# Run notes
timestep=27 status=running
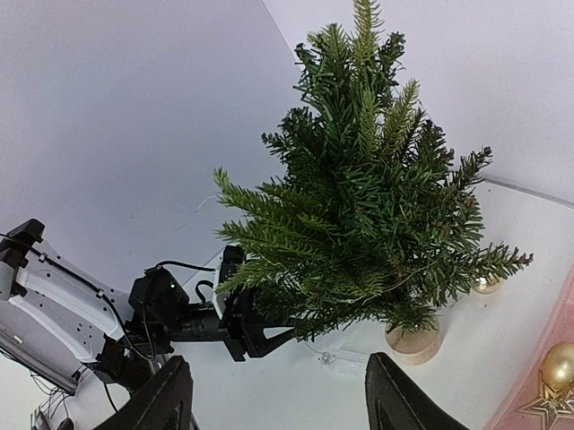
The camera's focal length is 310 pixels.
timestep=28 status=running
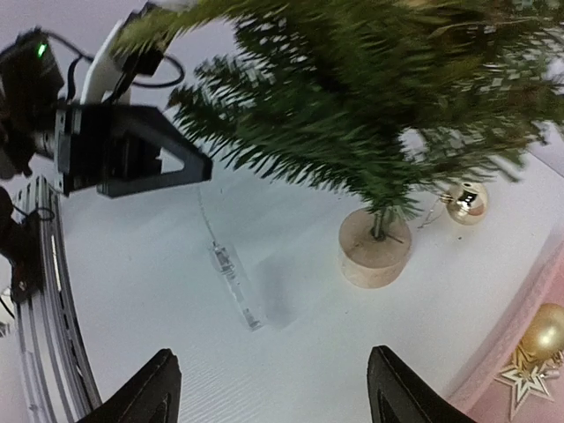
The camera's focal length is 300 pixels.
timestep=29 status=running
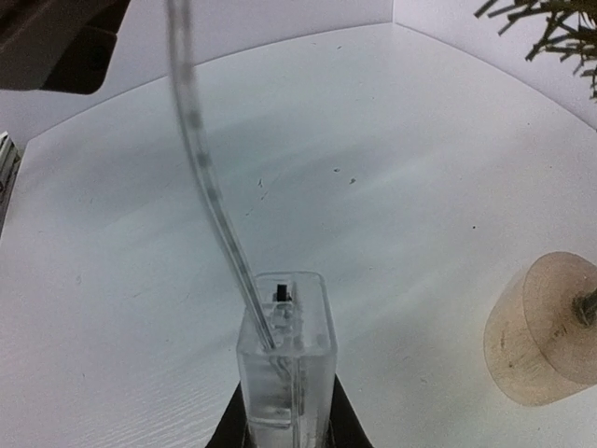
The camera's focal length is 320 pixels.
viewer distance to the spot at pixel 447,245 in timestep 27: 8.1 inches
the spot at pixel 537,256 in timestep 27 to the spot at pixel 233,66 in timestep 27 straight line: 28.7 inches
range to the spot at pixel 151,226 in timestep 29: 9.3 inches
